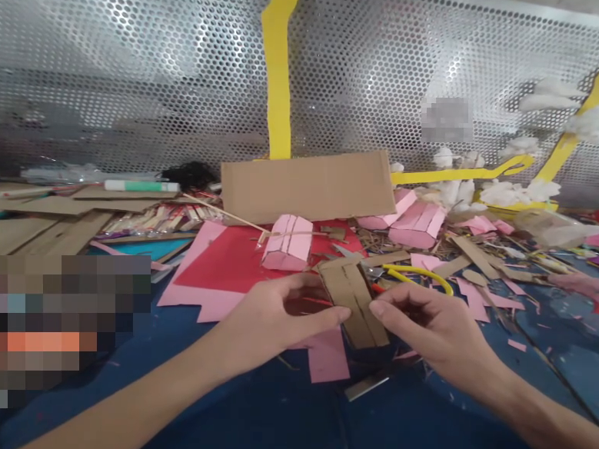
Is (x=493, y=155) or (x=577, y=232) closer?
(x=577, y=232)

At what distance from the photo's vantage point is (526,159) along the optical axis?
0.464 m

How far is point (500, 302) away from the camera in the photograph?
317 mm

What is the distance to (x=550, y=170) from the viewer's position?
0.458 metres

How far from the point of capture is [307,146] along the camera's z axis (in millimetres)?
516

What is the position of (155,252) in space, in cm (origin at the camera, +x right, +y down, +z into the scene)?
(-20.9, 5.4, 40.2)

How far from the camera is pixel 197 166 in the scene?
0.576 m

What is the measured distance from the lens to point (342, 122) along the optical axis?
47.4 centimetres

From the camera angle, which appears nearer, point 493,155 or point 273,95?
point 273,95

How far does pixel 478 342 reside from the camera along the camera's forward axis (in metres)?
0.185

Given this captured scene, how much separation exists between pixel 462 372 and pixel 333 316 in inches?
4.42

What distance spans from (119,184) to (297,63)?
44.1cm

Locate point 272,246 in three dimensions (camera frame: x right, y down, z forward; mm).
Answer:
(-35, 40, 349)

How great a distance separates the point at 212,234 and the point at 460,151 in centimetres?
55.4

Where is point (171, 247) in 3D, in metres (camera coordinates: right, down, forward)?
(-0.194, 0.047, 0.414)

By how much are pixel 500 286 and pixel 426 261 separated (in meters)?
0.121

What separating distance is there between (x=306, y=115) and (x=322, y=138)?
0.065 m

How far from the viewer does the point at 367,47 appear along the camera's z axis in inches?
14.95

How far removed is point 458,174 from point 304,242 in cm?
41.2

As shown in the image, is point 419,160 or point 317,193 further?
point 419,160

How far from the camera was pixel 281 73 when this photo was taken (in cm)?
37.6
